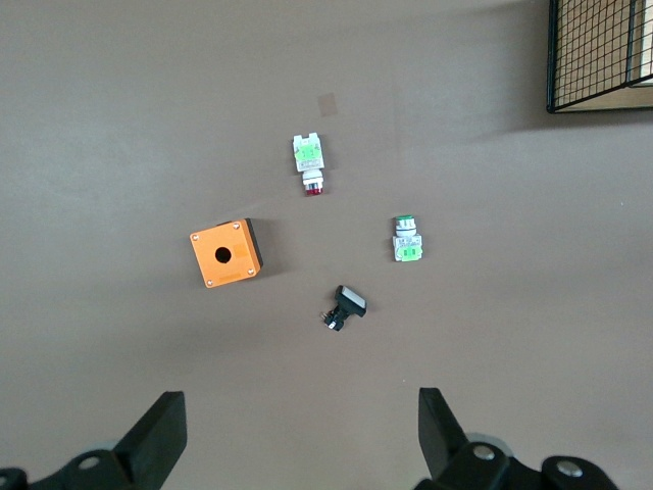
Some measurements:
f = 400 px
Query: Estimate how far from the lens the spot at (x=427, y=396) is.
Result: 0.144 m
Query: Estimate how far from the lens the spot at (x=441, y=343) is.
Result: 0.612 m
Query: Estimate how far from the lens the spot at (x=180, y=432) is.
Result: 0.145 m
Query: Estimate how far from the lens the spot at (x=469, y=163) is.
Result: 0.570 m
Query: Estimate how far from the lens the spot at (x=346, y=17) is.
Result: 0.539 m
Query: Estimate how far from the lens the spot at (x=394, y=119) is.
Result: 0.560 m
